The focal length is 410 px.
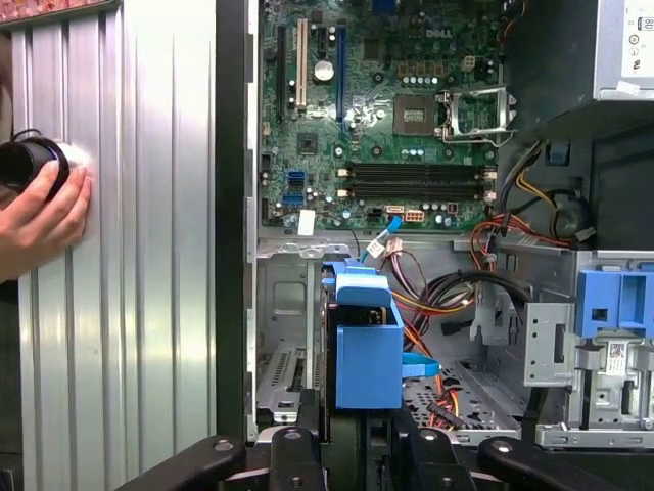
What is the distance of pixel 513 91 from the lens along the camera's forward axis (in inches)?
15.43

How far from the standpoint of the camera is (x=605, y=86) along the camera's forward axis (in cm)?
27.6

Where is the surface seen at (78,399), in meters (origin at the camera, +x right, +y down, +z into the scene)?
(-0.280, 0.167, 0.450)

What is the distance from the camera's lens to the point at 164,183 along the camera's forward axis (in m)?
0.437

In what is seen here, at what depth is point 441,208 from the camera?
0.409m

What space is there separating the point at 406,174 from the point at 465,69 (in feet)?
0.399

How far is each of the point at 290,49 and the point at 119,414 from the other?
0.438 m

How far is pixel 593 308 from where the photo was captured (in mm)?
272

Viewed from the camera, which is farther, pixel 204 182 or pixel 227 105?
pixel 204 182

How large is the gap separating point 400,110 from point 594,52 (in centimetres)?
17.3

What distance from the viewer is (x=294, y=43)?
1.324 feet

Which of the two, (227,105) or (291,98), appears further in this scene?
(291,98)

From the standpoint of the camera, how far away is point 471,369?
430 millimetres

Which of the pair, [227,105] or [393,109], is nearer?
[227,105]

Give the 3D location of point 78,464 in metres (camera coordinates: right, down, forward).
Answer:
(-0.283, 0.243, 0.454)

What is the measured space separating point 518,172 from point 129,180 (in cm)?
40.8

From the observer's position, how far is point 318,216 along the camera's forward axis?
1.376 ft
